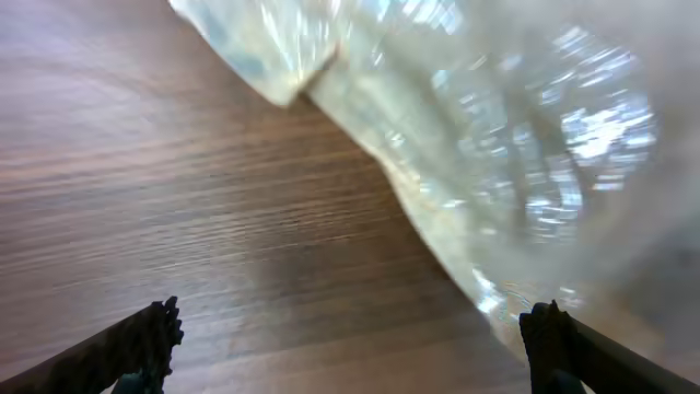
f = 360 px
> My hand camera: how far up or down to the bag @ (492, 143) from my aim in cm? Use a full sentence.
In the wrist view, the vertical jog that puts the tool tip in line with the bag @ (492, 143) is 3.1 cm up.
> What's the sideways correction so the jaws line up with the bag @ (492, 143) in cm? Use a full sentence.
With respect to the gripper tips, the lateral displacement of the bag @ (492, 143) is 5.6 cm right.
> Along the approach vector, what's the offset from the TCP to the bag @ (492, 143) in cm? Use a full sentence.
Only counting the approach direction, the bag @ (492, 143) is forward of the fingertip plane by 6.2 cm.
